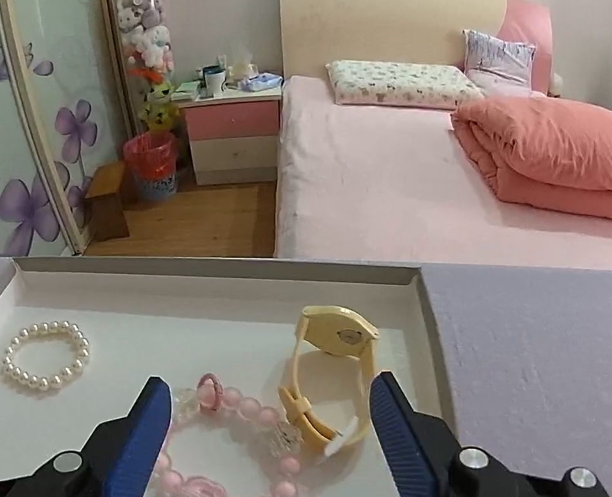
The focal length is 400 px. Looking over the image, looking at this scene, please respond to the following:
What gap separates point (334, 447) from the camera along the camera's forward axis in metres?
0.171

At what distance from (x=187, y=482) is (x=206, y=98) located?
1.771 m

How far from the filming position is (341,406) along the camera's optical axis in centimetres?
21.1

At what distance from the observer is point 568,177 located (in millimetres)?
879

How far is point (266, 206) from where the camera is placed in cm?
177.1

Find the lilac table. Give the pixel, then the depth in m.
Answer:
[563, 378], 0.221 m

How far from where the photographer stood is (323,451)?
17.5cm

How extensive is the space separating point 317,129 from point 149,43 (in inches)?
39.23

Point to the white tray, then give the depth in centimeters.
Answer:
(209, 314), 26.6 centimeters

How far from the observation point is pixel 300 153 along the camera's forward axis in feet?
3.941

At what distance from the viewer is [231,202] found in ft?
5.944

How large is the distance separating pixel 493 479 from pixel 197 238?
5.267 ft

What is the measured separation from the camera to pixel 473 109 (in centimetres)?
116.1

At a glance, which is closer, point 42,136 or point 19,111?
point 19,111

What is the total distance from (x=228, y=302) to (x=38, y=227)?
54.05 inches

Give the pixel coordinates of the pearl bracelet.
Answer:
(48, 357)

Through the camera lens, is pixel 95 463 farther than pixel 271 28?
No

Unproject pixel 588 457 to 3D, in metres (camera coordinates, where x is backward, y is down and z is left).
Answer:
(-0.172, 0.121, -0.177)

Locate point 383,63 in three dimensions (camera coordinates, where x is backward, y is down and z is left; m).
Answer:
(-1.758, -0.897, -0.385)

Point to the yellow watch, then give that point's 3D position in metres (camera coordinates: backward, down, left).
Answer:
(338, 336), at (-0.224, 0.050, -0.019)

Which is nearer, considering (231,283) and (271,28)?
(231,283)
